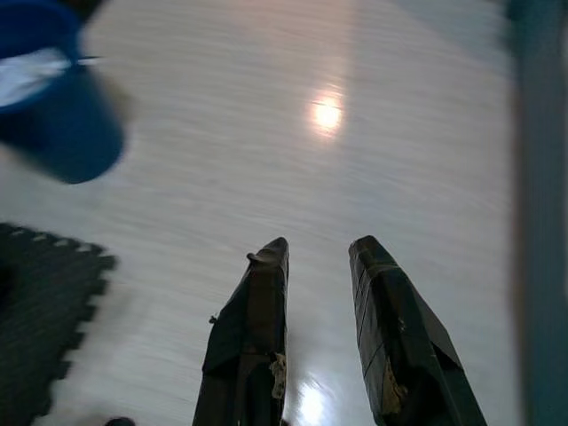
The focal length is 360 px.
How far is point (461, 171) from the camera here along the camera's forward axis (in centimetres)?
82.7

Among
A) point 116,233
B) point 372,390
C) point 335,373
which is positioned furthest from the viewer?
point 116,233

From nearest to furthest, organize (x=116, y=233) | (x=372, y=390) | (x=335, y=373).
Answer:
(x=372, y=390), (x=335, y=373), (x=116, y=233)

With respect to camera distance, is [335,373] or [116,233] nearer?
[335,373]

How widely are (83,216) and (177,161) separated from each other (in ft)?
0.815

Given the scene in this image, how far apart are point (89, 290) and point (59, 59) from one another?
53.7cm

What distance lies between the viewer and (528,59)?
2.967 feet

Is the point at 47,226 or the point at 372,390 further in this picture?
the point at 47,226

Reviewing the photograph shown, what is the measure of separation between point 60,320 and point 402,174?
793mm

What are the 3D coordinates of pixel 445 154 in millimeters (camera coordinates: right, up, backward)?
(382, 130, -849)

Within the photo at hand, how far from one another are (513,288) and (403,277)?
80.9cm

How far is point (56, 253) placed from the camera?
80.0 cm

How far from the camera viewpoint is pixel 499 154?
0.841m

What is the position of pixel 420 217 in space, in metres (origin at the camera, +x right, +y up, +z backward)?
(0.298, -0.017, -0.789)

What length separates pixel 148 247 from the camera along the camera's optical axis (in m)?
0.798

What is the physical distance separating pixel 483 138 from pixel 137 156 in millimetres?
848

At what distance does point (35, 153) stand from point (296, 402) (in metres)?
0.721

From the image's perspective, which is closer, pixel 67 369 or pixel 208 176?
pixel 67 369

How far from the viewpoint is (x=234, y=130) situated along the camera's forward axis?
0.927 meters

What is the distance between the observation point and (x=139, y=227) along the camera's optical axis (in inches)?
32.25

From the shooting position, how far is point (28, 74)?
0.828 m

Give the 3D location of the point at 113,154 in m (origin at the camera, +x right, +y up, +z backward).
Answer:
(-0.413, 0.134, -0.875)

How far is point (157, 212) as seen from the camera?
83.3 centimetres
